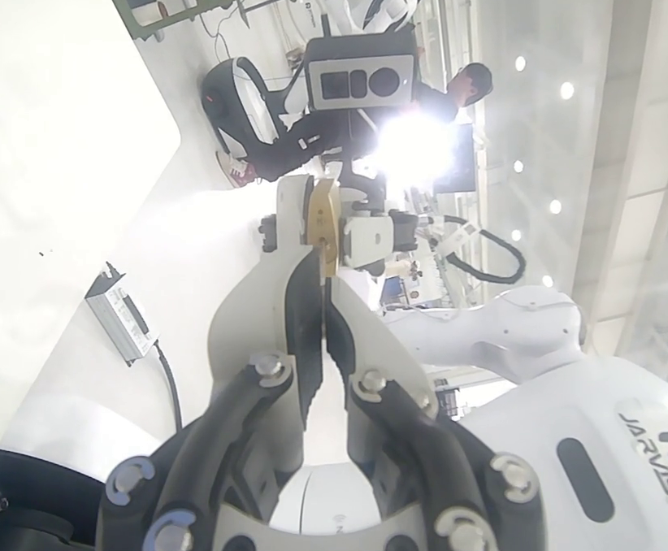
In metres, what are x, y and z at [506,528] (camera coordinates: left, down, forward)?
(-0.029, 0.043, 0.063)

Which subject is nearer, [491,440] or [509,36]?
[491,440]

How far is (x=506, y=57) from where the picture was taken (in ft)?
16.977

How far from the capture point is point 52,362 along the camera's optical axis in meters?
0.956

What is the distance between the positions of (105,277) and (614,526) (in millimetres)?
1295

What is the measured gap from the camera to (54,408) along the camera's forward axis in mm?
601

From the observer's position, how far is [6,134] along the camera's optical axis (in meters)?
0.315

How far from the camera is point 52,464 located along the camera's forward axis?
550 millimetres

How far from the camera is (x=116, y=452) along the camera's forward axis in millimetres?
664

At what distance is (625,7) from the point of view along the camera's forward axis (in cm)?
363.9

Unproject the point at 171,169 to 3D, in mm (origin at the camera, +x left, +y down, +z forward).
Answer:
(780, -510, 1864)

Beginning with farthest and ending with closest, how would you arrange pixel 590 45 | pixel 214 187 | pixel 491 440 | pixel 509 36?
1. pixel 509 36
2. pixel 590 45
3. pixel 214 187
4. pixel 491 440

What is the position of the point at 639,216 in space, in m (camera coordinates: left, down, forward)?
(-3.692, -0.712, 4.552)

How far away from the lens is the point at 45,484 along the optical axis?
571 mm

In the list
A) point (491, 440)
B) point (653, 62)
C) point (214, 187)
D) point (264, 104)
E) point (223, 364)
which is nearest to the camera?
point (223, 364)

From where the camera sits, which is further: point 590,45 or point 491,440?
point 590,45

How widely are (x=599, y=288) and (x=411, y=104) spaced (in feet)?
20.083

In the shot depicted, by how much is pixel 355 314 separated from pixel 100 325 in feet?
4.119

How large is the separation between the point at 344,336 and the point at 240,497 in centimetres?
4.6

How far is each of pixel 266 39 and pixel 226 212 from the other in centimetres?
280.8

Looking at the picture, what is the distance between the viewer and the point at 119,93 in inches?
19.37

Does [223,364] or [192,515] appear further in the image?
[223,364]

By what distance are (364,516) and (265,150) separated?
2.372 meters
